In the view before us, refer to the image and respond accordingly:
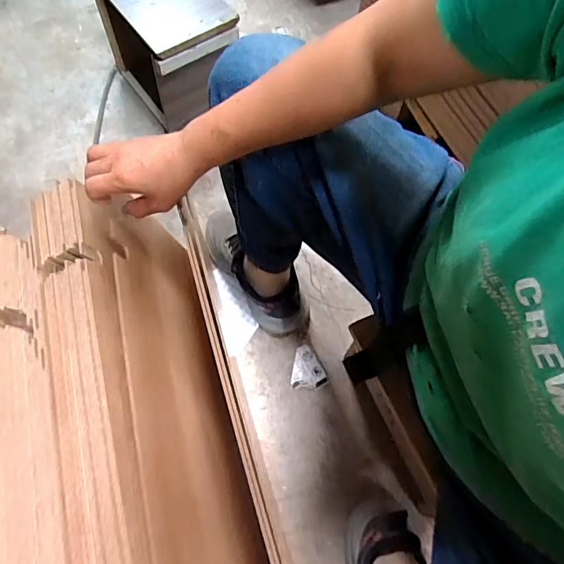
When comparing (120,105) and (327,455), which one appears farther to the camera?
(120,105)

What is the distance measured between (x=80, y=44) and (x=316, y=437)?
111.2 centimetres

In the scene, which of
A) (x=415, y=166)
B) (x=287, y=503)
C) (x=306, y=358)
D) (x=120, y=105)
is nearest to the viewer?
(x=415, y=166)

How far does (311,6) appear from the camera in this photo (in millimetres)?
1101

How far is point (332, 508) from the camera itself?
0.71 metres

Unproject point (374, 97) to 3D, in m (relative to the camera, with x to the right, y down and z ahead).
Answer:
(0.076, -0.155, 0.355)

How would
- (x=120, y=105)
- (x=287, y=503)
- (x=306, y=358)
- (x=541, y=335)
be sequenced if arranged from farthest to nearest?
(x=120, y=105), (x=306, y=358), (x=287, y=503), (x=541, y=335)

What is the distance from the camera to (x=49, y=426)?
1.269ft

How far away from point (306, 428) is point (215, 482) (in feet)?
0.68

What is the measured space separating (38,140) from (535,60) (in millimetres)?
995

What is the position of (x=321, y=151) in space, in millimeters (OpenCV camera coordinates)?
(38, -132, 429)

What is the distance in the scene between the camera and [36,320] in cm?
42.0

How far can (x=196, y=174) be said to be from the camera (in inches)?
16.28

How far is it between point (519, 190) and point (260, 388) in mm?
584

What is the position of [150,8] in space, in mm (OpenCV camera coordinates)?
(-245, -509, 733)

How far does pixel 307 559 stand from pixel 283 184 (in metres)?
0.53

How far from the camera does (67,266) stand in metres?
0.44

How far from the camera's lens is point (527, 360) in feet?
0.78

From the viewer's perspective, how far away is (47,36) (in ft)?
3.51

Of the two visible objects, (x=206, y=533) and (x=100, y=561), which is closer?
(x=100, y=561)

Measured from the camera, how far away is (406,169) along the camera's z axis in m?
0.45

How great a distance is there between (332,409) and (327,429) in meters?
0.03
